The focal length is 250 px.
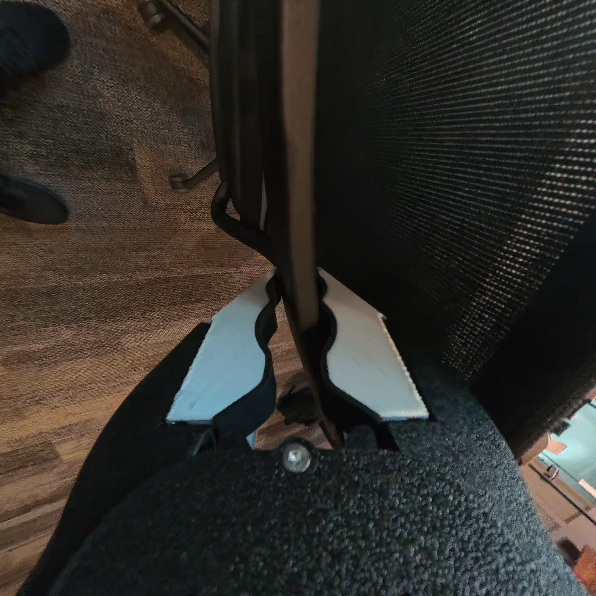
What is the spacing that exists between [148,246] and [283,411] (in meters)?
1.332

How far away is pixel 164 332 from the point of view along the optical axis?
1.096 metres

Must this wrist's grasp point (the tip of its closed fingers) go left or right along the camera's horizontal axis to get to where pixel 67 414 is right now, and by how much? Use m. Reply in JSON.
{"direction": "left", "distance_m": 0.999}

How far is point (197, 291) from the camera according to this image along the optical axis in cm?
106.9

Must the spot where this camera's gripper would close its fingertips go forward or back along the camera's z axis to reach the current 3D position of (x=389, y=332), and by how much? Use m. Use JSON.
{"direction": "back", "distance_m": 0.062}

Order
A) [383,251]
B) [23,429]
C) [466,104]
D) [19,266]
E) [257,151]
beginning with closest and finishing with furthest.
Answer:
[466,104], [383,251], [257,151], [19,266], [23,429]

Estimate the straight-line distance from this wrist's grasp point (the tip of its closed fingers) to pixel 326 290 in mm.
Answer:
40

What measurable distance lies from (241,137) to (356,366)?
0.356m

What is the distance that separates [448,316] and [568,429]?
6.531 meters

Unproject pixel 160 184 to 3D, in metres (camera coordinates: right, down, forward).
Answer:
(-0.450, -0.369, 0.815)

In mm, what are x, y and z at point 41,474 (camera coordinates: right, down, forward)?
(-1212, 833, 1182)

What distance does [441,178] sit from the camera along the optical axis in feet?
0.332

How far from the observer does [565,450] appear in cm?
426.2

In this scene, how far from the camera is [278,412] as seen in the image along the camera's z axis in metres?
1.847

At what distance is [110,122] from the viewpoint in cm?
68.9

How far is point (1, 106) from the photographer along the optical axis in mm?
595

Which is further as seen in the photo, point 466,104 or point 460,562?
point 466,104

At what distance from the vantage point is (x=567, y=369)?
7.1 centimetres

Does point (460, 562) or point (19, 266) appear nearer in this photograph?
point (460, 562)

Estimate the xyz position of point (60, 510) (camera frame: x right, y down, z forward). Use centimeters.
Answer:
(-128.9, 115.6, 135.8)

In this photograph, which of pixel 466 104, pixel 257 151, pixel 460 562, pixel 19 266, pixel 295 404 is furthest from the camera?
pixel 295 404

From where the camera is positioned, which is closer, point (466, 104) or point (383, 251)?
point (466, 104)

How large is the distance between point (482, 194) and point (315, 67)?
0.226 feet

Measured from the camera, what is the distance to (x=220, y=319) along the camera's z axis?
0.316 feet

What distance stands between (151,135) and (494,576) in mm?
994

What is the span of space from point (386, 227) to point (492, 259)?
0.056 meters

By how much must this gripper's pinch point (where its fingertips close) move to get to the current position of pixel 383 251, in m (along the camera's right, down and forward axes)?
(0.047, -0.011, -0.017)
